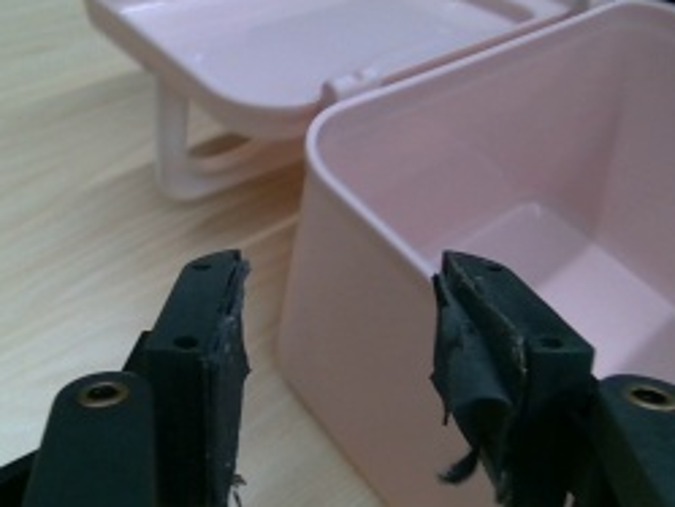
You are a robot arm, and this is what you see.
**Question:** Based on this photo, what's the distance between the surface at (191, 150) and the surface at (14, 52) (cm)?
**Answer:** 14.7 centimetres

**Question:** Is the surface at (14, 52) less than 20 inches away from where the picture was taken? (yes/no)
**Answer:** yes

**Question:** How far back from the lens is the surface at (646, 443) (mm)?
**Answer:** 65 millimetres

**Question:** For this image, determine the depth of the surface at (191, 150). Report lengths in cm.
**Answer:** 34.6 centimetres

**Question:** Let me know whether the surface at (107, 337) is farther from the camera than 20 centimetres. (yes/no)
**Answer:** yes

